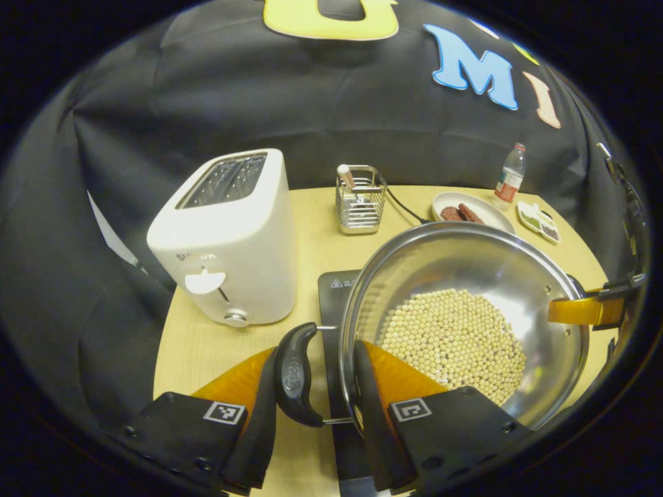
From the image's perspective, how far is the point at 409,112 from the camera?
0.398m

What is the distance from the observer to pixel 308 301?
31.7 centimetres

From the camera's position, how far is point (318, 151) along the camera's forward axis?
17.78 inches

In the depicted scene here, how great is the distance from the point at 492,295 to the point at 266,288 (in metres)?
0.274

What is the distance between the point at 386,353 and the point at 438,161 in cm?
58.6

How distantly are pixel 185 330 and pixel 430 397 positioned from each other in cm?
35.3

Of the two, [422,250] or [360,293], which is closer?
[360,293]

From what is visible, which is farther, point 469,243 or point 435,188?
point 435,188

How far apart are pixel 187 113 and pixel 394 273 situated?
0.510 metres

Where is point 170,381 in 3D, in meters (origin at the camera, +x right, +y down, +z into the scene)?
(-0.234, 0.227, 0.202)

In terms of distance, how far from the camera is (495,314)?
0.663ft

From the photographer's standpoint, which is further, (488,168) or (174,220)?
(488,168)

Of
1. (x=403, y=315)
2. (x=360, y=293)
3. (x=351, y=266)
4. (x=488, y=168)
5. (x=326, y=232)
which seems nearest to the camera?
(x=360, y=293)

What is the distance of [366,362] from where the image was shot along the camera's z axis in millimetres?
108

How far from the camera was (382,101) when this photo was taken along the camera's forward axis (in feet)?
1.226

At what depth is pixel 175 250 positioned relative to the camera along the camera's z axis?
0.157 metres

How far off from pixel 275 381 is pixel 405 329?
0.147 m

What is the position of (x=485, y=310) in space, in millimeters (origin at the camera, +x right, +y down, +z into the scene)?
(188, 83, 209)

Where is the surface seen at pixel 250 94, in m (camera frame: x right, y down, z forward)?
(-0.153, -0.353, 0.314)

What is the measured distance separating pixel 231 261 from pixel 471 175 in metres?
0.711

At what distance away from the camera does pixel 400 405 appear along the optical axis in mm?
61

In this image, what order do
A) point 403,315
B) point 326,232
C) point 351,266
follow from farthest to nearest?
1. point 326,232
2. point 351,266
3. point 403,315

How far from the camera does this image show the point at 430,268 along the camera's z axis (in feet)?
0.741
